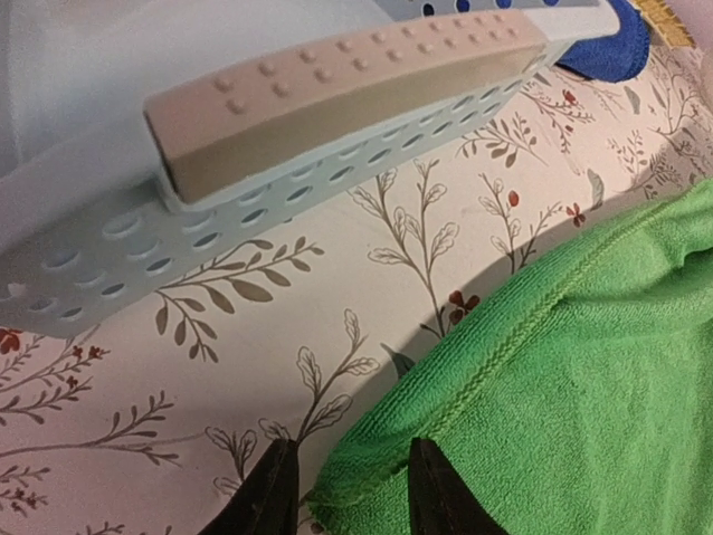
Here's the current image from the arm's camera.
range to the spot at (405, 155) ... 0.136 meters.
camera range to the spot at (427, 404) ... 0.111 meters.
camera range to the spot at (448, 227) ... 0.143 meters.
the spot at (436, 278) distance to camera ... 0.135 meters.
